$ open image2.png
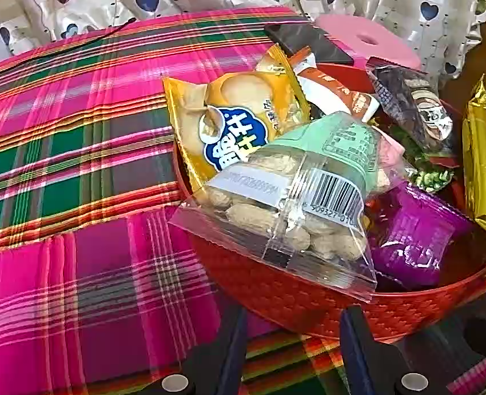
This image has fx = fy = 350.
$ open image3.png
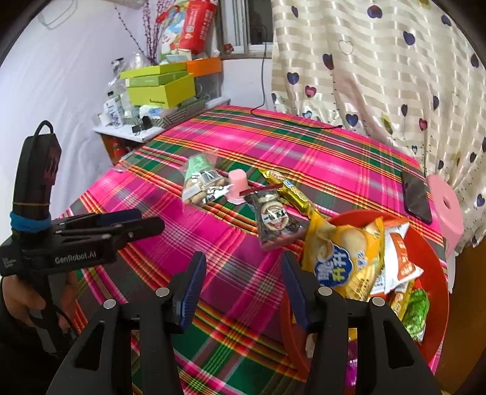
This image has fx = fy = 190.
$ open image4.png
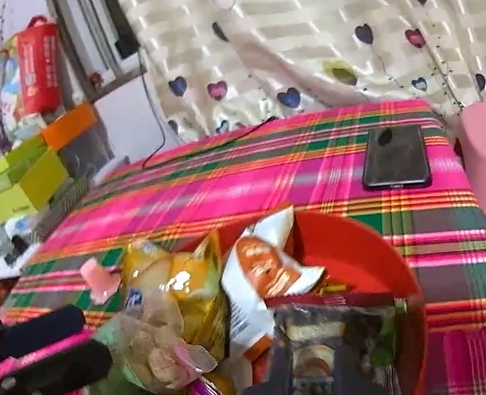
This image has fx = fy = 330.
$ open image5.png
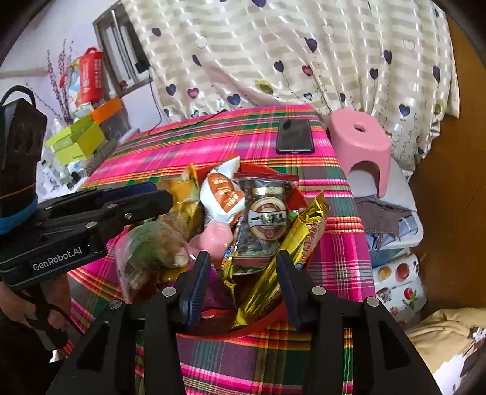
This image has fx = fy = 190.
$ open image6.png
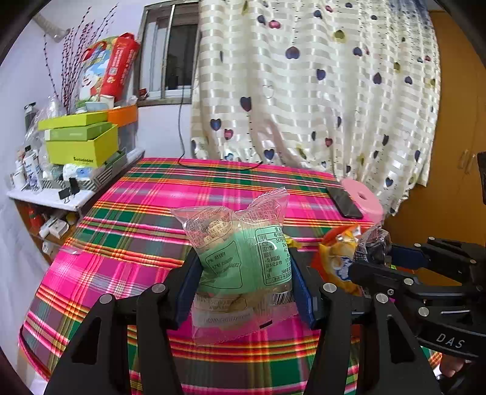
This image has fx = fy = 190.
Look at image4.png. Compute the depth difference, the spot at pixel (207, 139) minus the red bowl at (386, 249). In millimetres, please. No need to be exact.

522

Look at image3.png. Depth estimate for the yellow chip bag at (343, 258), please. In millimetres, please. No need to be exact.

138

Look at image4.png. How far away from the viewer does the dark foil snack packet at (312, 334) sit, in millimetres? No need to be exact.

124

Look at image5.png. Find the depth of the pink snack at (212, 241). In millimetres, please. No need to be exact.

173

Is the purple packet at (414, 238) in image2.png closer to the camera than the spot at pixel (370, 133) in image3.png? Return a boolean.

True

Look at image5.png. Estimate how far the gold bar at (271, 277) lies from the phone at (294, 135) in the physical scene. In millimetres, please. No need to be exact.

321

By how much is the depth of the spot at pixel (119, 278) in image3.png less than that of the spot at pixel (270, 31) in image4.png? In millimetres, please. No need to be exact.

384

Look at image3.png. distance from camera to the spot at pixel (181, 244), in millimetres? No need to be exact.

241

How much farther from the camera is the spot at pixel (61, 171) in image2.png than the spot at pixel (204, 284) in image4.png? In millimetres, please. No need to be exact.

59

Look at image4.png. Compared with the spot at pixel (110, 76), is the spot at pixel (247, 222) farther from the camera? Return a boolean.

False

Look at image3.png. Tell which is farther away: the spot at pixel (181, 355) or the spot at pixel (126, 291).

spot at pixel (126, 291)

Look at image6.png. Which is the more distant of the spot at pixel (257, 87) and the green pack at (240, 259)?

spot at pixel (257, 87)

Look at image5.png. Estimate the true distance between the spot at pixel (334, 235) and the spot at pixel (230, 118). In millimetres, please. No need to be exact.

474

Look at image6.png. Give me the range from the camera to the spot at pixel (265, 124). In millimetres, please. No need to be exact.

654

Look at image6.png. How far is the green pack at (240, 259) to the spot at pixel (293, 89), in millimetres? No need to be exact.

724

